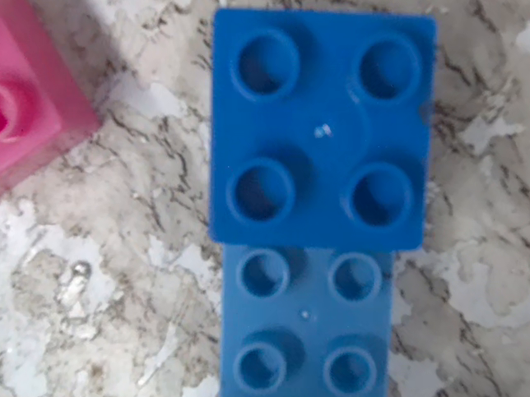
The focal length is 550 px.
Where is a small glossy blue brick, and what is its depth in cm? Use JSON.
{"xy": [318, 79], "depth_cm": 7.7}
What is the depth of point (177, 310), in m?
0.123
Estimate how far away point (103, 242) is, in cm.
12.1
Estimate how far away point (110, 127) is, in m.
0.119
